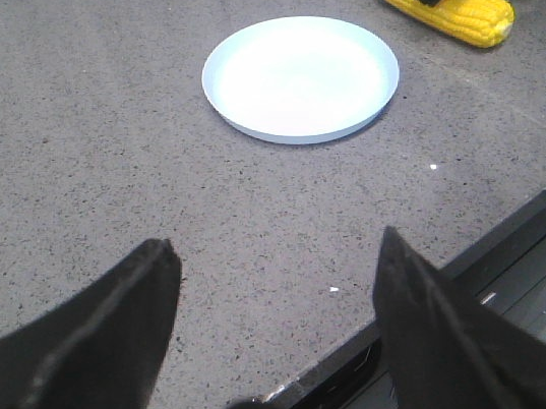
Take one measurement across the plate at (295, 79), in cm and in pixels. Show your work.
Real span ~ 17.9 cm
Edges: (202, 80), (398, 80)
Span in pixels = 398 - 202 = 196 px
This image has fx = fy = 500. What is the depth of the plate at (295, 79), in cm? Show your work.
Distance from the camera = focal length * real span / span in pixels = 500 * 17.9 / 196 = 45.7 cm
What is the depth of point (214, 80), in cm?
47.5
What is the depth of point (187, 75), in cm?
50.4
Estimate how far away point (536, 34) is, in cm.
51.9
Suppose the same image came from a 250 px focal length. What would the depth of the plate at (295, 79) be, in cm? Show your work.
Distance from the camera = focal length * real span / span in pixels = 250 * 17.9 / 196 = 22.8 cm
